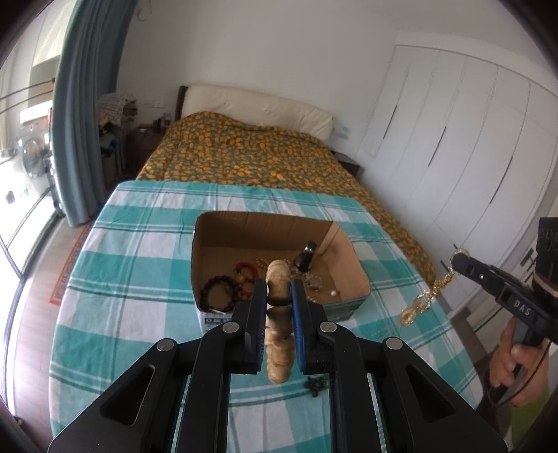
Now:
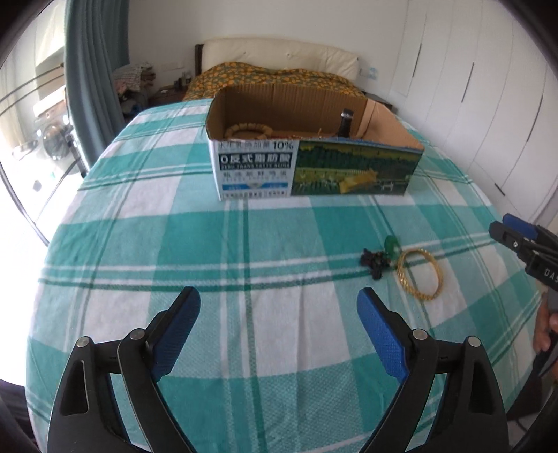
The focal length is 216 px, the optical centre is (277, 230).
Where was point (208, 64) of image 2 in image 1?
[189, 109]
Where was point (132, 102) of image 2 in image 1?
[111, 137]
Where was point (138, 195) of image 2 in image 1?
[132, 317]
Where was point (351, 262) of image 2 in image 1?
[298, 386]
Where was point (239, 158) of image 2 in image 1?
[220, 320]
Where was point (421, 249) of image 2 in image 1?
hidden
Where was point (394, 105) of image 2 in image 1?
[361, 164]
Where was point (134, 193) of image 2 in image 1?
[128, 313]
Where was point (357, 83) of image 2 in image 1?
[328, 143]
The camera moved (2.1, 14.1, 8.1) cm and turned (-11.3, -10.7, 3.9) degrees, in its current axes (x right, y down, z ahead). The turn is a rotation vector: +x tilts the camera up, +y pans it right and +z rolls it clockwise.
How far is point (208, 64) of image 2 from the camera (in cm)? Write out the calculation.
In image 1: (189, 109)
Lens distortion: too large to triangulate
Depth by eye ~ 156.8 cm
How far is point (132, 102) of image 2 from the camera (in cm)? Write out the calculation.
In image 1: (111, 137)
Lens distortion: too large to triangulate
Depth by eye ~ 139.0 cm
